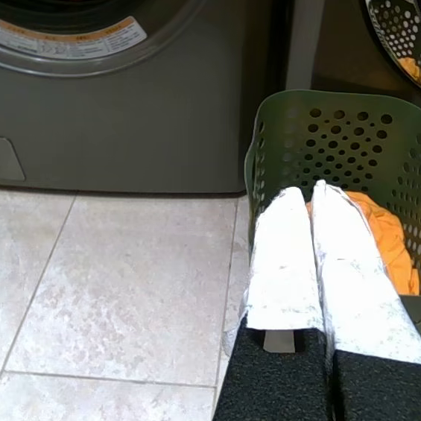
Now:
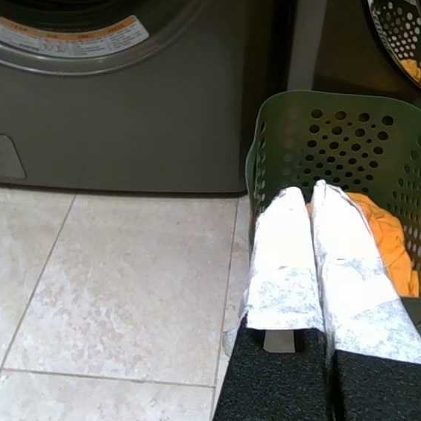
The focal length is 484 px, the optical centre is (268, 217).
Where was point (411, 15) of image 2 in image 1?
[409, 13]
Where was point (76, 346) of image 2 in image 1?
[77, 348]
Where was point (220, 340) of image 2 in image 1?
[220, 341]
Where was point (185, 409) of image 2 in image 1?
[186, 409]
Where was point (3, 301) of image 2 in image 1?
[4, 303]
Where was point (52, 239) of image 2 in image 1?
[52, 241]
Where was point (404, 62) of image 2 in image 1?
[402, 61]
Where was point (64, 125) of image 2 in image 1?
[63, 127]
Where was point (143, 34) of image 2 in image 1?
[141, 35]
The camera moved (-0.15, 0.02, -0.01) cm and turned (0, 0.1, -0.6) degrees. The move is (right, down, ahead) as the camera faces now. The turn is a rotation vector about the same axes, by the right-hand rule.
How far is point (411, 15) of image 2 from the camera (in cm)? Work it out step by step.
In image 1: (409, 13)
Lens distortion: small
Corrected for the turn = (409, 13) rotated by (0, -0.1, 0.6) degrees = (410, 15)
Disparity in x = 410 - 411 = -1 px, too small to triangulate
Estimated depth ≈ 67.9 cm
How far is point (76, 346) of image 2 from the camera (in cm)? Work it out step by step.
In image 1: (77, 348)
Lens distortion: small
Corrected for the turn = (77, 348) rotated by (0, -0.1, 0.6) degrees = (75, 346)
Disparity in x = 75 - 76 = -1 px, too small to triangulate
Estimated depth ≈ 78.4 cm
